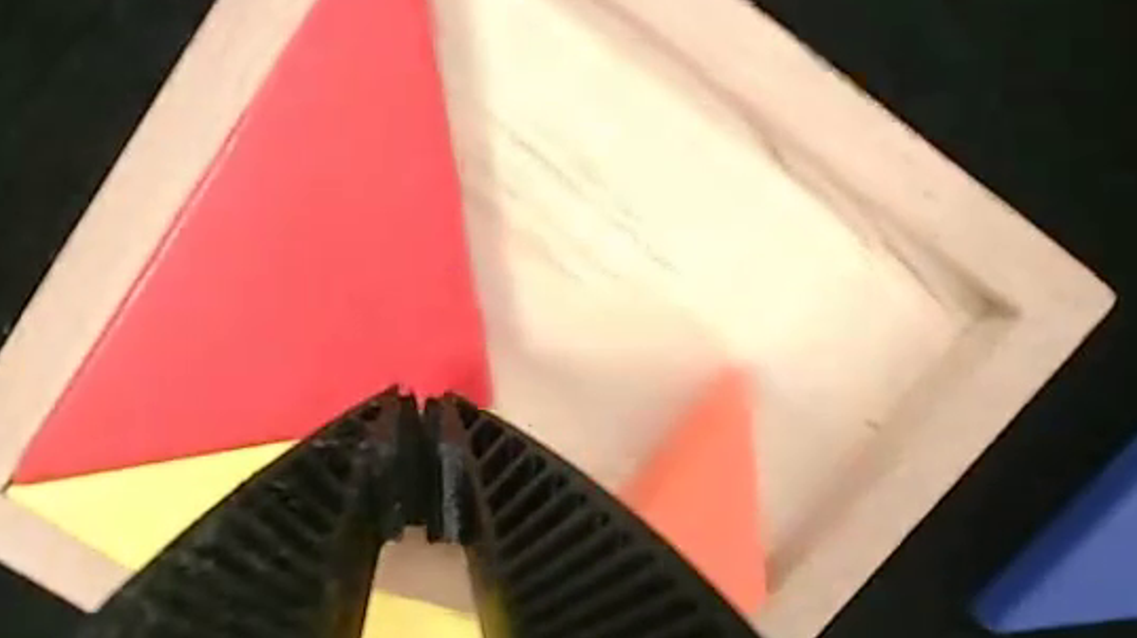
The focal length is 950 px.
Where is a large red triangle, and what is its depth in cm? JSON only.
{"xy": [294, 288], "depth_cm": 12.9}
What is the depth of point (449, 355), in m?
0.133
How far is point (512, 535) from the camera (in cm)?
10.1
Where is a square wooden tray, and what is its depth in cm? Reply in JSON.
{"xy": [195, 142], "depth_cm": 12.3}
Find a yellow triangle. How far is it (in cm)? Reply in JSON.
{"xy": [138, 501], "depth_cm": 13.6}
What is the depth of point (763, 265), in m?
0.135
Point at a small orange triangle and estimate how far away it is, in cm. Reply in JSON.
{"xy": [706, 478], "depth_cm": 13.7}
